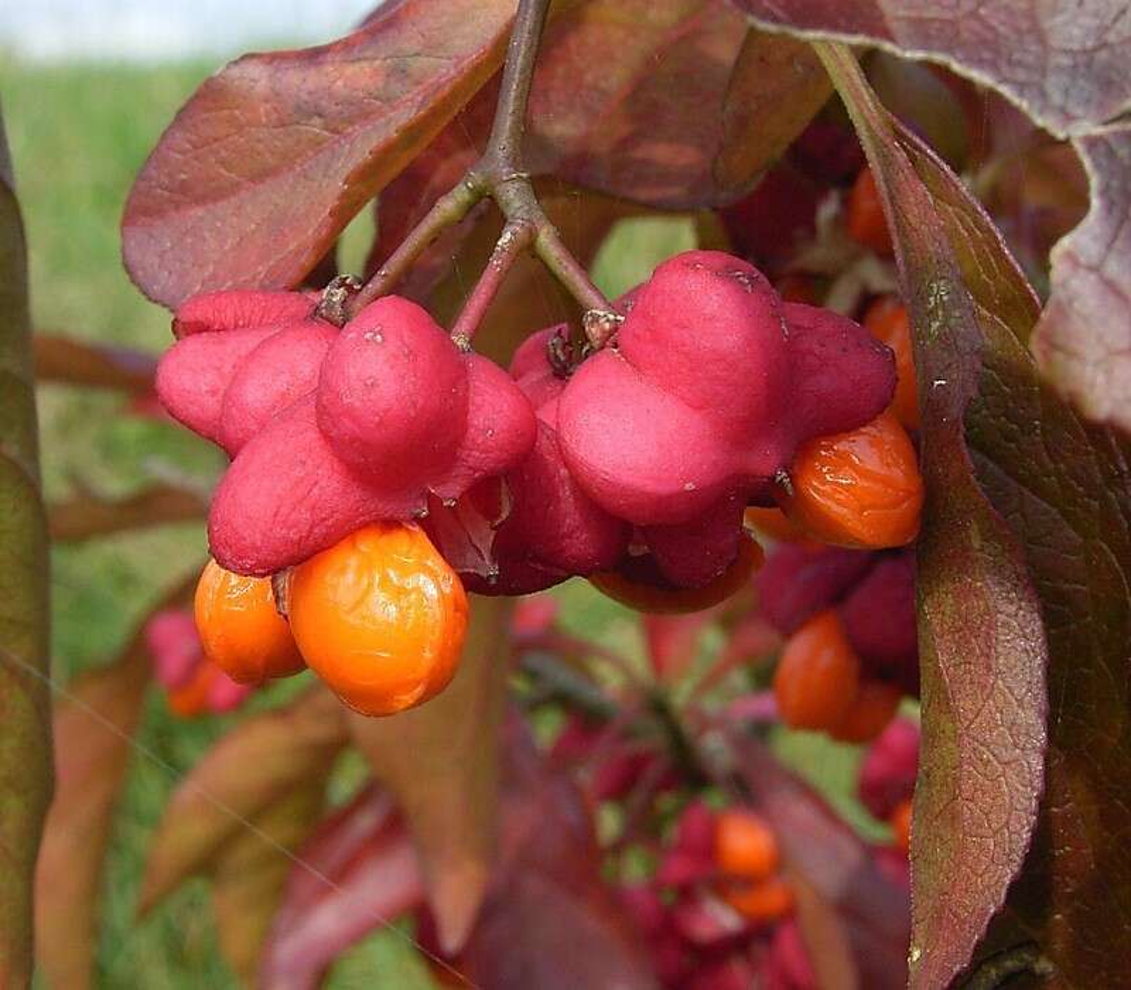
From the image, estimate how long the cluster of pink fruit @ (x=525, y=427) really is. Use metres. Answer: 0.026 meters
